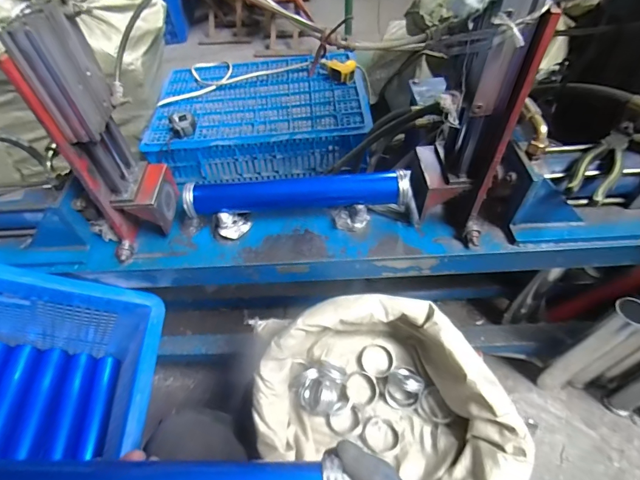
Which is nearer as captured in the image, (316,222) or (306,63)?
(316,222)

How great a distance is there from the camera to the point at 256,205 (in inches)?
24.76

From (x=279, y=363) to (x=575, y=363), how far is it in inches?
26.78

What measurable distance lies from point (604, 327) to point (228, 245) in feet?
2.333

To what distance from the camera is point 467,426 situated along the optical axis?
0.577 metres

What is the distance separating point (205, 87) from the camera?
3.896ft

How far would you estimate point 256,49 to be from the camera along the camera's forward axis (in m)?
2.093

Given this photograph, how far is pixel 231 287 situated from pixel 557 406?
831 millimetres

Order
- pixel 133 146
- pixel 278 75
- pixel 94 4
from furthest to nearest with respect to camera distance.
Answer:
1. pixel 278 75
2. pixel 133 146
3. pixel 94 4

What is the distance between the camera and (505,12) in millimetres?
368

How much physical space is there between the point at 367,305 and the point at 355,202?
0.561 ft

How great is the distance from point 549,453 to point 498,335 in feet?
0.899

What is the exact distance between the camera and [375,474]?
0.951 ft

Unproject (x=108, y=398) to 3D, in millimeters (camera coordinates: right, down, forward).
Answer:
(-448, 336, 753)

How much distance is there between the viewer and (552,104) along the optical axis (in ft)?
2.719

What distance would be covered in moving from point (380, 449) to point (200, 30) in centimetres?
257.9

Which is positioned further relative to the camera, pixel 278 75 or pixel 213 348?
pixel 278 75

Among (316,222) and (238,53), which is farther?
(238,53)

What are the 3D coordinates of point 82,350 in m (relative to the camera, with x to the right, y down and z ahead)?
(-0.507, 0.235, 0.756)

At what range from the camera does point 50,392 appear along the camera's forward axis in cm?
70.8

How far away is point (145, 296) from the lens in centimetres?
64.3

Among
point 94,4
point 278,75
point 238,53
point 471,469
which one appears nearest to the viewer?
point 471,469

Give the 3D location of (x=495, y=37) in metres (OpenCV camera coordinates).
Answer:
(0.175, -0.205, 0.388)
